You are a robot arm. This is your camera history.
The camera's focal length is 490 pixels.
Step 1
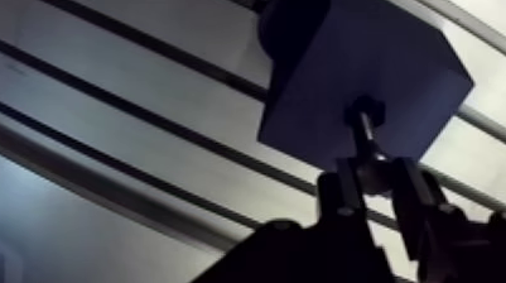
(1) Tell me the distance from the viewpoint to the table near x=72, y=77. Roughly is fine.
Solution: About 0.31 meters
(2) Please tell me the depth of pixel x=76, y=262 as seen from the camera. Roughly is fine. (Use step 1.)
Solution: About 0.39 meters
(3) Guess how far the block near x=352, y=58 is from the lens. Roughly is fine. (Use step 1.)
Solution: About 0.20 meters
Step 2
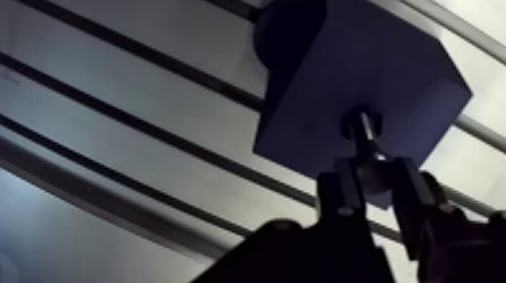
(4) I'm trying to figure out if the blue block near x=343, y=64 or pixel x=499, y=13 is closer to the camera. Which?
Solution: The blue block near x=343, y=64
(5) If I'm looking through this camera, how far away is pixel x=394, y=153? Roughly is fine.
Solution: About 0.22 meters
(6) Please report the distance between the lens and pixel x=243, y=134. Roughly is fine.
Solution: About 0.30 meters
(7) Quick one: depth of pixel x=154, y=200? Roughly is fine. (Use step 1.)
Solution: About 0.36 meters
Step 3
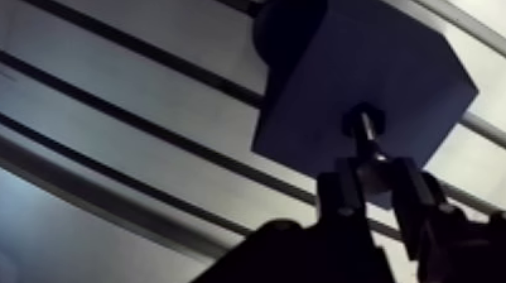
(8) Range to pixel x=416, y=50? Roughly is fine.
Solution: About 0.19 meters
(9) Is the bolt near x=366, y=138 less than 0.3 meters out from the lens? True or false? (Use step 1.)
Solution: True
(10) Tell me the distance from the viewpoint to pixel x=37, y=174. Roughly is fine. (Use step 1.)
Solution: About 0.34 meters
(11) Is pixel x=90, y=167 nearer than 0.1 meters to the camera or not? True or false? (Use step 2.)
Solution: False
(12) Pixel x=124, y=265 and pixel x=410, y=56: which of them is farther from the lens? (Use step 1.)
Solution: Pixel x=124, y=265
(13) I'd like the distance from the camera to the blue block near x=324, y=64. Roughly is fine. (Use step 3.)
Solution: About 0.19 meters
